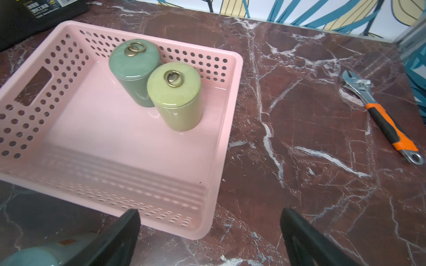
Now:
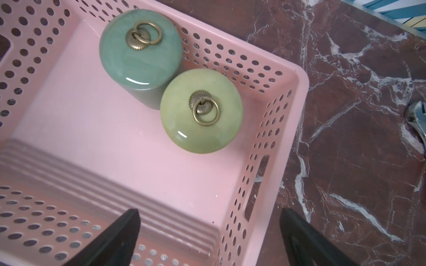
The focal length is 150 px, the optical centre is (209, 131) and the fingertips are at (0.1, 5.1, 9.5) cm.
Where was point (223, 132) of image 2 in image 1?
[187, 90]
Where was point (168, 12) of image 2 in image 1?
[150, 38]
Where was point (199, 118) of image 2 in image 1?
[171, 83]
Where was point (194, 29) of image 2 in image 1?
[166, 45]
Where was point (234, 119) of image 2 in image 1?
[194, 83]
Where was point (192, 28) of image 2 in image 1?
[165, 45]
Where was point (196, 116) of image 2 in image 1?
[169, 83]
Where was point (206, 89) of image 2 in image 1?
[173, 69]
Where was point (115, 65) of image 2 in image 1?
[118, 69]
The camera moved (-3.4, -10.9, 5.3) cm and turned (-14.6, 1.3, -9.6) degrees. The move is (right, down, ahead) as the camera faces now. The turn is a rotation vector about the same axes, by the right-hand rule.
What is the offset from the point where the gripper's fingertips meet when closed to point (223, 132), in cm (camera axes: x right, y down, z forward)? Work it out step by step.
In image 1: (187, 90)
Lens distortion: small
Without the rotation = (187, 90) rotated by (14.6, -1.3, 9.6) degrees = (192, 41)
Parallax in y = 41 - 132 = -91 px
Pixels from centre = 41 - 131 = -90 px
Depth = (focal length * move down - pixels from centre * move ahead) / parallax = (150 * (-10.9) - (-90) * 5.3) / (-91) = (-1635 - (-477)) / (-91) = -1158 / (-91) = 12.7 cm
Right of the camera = (x - centre x) * depth / focal length = (223 - 209) * 12.7 / 150 = 1.2 cm
Down from the camera = (y - centre y) * depth / focal length = (132 - 131) * 12.7 / 150 = 0.1 cm
Offset = (right, down, depth) - fingertips = (1.2, 0.1, 12.7) - (0.1, 5.1, 9.5) = (1.1, -5.0, 3.2) cm
Is that point where the fingertips would close? no
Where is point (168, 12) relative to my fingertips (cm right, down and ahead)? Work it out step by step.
In image 1: (150, 38)
Lens distortion: small, but non-square pixels can throw off triangulation
Depth ≈ 15.9 cm
Right of the camera ≈ -4.3 cm
Down from the camera ≈ -11.8 cm
Offset = (right, down, depth) - fingertips = (-4.3, -11.8, 15.9) - (0.1, 5.1, 9.5) = (-4.4, -16.9, 6.4) cm
Is that point where the fingertips would close? no
